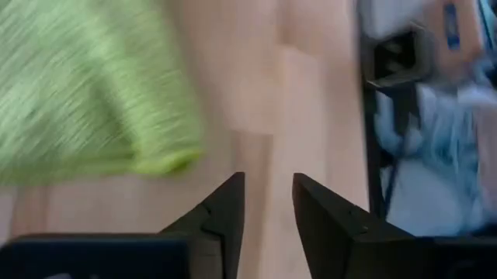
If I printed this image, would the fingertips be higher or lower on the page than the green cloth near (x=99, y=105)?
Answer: In the image, the fingertips appear lower than the green cloth near (x=99, y=105).
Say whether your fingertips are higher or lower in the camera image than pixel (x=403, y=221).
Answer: The fingertips are higher in the camera image.
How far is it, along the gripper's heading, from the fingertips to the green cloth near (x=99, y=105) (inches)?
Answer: The approach depth from the fingertips to the green cloth near (x=99, y=105) is about 0.4 inches.
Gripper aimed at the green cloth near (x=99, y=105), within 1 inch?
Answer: Nope
